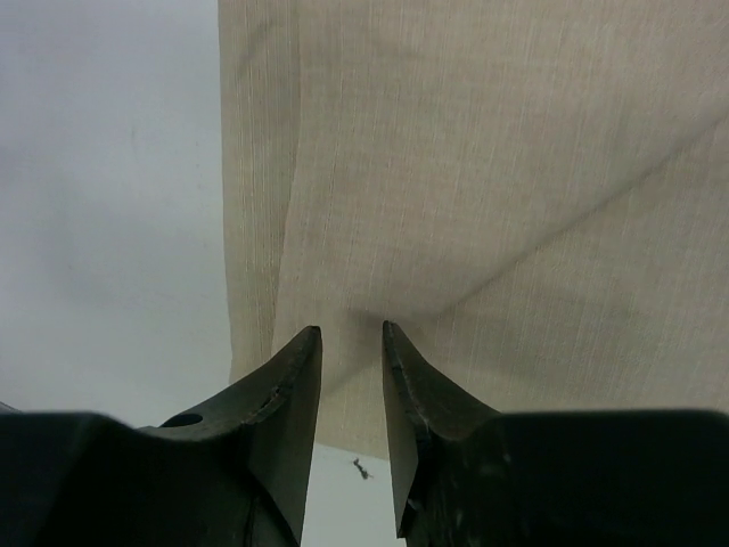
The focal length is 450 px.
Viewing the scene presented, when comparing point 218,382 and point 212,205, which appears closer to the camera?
point 212,205

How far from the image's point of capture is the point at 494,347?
17.6 cm

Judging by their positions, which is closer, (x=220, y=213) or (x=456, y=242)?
(x=456, y=242)

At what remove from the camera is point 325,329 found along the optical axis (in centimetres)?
19.1

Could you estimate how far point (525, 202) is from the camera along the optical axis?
155 millimetres

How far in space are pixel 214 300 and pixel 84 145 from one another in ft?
0.29

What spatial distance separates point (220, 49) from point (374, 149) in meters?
0.07

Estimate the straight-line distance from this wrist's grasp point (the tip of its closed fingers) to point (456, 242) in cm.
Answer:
5.2

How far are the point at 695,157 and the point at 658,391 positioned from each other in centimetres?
8.4

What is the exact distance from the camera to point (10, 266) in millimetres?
232

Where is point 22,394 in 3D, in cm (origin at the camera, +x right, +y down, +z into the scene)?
(-20.1, 6.9, 26.0)

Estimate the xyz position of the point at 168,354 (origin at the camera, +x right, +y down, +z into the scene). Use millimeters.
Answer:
(-99, 39, 224)

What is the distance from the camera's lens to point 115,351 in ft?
0.76

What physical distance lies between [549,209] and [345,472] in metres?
0.15

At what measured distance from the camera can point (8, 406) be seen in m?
0.27

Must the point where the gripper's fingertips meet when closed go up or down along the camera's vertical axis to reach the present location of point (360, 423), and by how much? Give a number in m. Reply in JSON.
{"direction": "down", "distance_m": 0.047}

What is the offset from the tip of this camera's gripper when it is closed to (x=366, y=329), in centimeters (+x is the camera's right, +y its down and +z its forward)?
(0.5, 0.3, 3.7)

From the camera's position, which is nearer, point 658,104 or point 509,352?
point 658,104

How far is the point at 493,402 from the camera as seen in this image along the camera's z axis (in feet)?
0.60

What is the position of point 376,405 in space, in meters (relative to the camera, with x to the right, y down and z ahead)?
(0.004, 0.057, 0.199)

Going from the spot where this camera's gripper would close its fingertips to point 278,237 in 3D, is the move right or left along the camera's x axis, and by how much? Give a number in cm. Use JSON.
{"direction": "left", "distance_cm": 3.1}

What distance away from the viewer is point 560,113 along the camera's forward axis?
143mm

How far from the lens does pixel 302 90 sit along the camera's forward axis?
0.16 metres

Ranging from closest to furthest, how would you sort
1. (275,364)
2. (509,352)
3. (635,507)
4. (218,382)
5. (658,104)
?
(635,507), (275,364), (658,104), (509,352), (218,382)

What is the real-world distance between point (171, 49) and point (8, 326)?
0.598ft

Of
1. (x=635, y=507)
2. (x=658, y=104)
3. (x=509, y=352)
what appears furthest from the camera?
(x=509, y=352)

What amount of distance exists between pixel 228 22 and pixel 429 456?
0.17 meters
